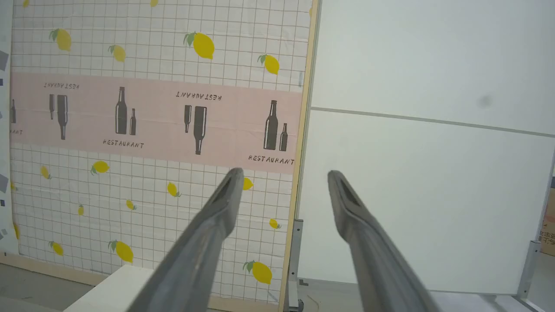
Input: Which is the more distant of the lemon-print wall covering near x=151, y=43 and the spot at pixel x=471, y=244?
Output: spot at pixel x=471, y=244
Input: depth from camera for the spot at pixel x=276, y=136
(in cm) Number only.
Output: 80.8
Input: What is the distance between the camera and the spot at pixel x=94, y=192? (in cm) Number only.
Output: 87.5
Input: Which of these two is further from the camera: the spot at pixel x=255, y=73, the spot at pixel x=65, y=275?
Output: spot at pixel x=65, y=275
